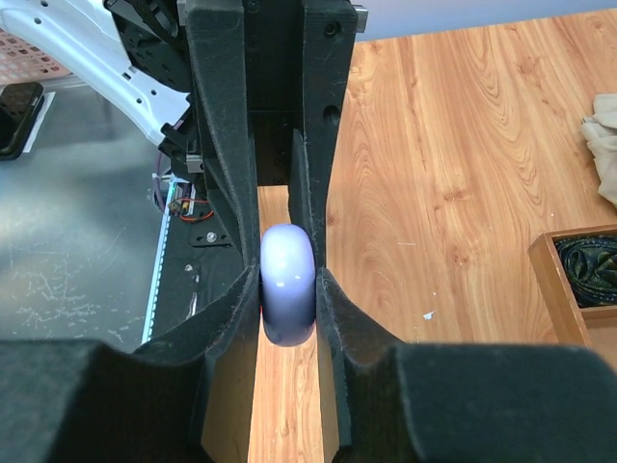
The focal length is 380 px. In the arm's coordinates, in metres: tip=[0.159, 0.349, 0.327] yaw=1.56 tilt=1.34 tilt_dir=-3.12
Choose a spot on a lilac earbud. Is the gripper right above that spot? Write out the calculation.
Lilac earbud: at (287, 262)
Where the gripper would land: (289, 278)
Error right in the picture: about 0.002 m
Error up in the picture: about -0.001 m
Picture right, in the arm's axes = (cos(yaw), sin(yaw)) = (cos(1.56), sin(1.56)) = (0.011, 1.000)
Picture up, in the arm's axes = (-sin(yaw), cos(yaw)) = (-1.000, 0.011)
Move = error right * picture right + error up * picture up = 0.002 * (0.011, 1.000) + (-0.001) * (-1.000, 0.011) = (0.001, 0.002) m
New position = tip + move = (0.159, 0.349) + (0.001, 0.002) = (0.160, 0.351) m
Length of the move = sqrt(0.001^2 + 0.002^2) = 0.002 m
Lined up (within 0.02 m)? 0.002 < 0.02, so yes
